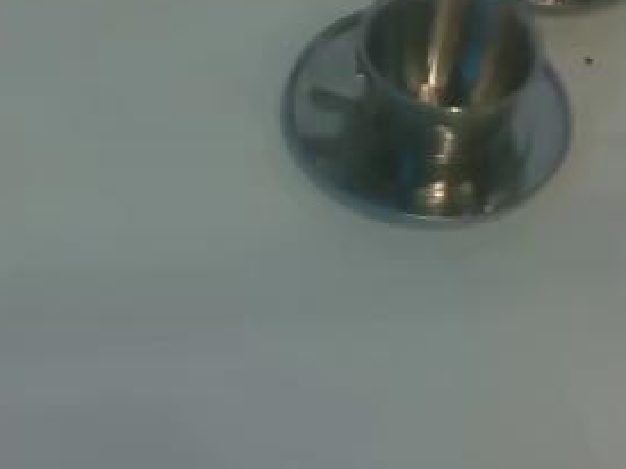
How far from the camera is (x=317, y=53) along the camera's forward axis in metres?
0.448

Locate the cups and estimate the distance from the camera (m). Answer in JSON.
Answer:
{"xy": [445, 53], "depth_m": 0.430}

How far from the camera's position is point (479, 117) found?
408 mm

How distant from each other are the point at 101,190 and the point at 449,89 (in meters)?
0.114

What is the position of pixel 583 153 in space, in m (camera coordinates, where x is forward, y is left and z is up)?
(0.456, -0.088, 0.026)

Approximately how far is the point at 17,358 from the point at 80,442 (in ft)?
0.109

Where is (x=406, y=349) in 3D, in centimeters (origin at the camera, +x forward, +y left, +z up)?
(41.0, -2.8, -3.4)

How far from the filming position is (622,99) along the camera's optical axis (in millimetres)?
471

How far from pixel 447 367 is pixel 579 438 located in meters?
0.042

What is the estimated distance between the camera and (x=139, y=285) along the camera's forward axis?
1.363 feet

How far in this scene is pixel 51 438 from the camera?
1.265 feet

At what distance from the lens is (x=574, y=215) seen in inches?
17.42

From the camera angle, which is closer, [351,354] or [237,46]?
[351,354]

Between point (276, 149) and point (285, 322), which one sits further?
point (276, 149)

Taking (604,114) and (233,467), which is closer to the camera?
(233,467)

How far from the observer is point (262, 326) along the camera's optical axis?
41.1 centimetres

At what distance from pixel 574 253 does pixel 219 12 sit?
5.83 inches

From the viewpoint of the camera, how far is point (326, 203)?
437 millimetres
